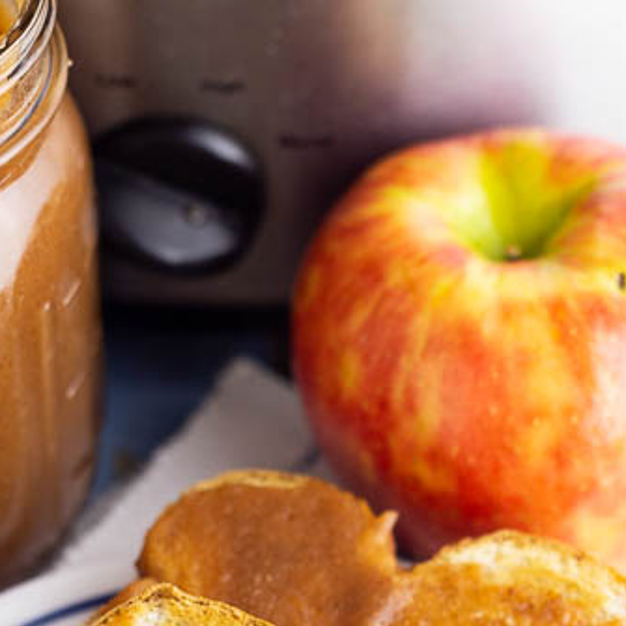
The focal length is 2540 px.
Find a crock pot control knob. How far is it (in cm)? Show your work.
Location: (178, 193)
Edges: (96, 156), (256, 228)
Apparent span = sqrt((256 - 96)^2 + (228 - 156)^2) = 175 px
Physical span: about 3.6 cm
Depth = focal length * physical span / apparent span = 2540 * 3.6 / 175 = 52.3 cm
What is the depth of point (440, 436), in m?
0.490
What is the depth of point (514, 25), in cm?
50.3
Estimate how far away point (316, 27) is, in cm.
49.6
